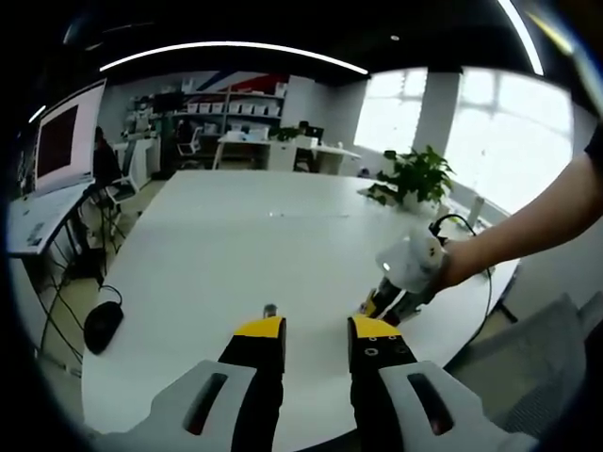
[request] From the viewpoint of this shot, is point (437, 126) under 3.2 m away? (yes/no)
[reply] yes
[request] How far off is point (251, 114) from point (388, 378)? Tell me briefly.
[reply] About 5.26 m.
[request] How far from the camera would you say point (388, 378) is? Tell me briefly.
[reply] 0.05 m from the camera.
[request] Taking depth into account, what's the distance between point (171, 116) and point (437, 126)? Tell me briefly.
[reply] Straight line: 5.57 m.
